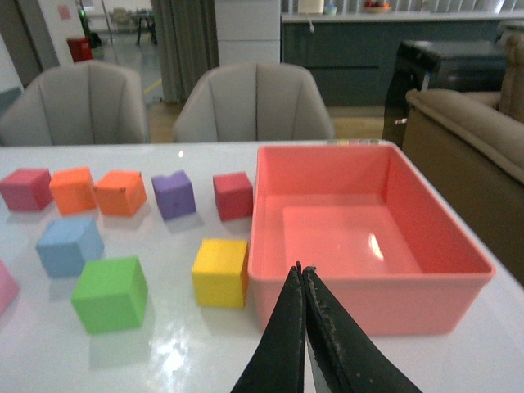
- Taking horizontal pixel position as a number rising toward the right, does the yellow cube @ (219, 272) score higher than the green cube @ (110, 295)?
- Yes.
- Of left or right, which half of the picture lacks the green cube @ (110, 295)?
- Right.
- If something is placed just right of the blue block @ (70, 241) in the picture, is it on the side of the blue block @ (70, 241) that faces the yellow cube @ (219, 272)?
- Yes.
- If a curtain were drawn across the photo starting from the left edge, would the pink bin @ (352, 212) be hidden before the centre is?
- No.
